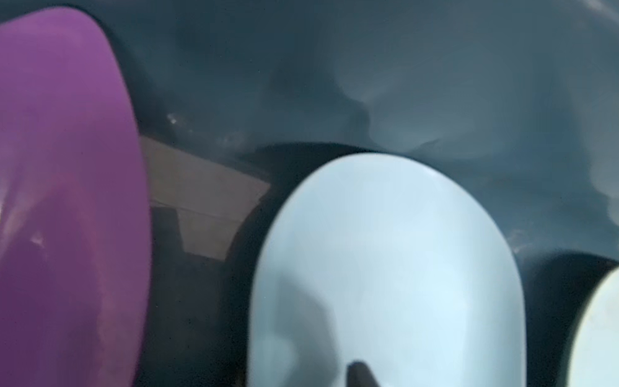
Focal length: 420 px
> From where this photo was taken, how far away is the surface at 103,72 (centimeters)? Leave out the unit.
8.3
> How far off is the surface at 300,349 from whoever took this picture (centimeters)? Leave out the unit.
10.6
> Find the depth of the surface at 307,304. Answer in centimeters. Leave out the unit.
10.7
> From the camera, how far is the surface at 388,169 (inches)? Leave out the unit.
4.3
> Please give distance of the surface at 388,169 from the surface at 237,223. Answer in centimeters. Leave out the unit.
4.1
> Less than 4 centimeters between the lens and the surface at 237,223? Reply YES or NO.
NO
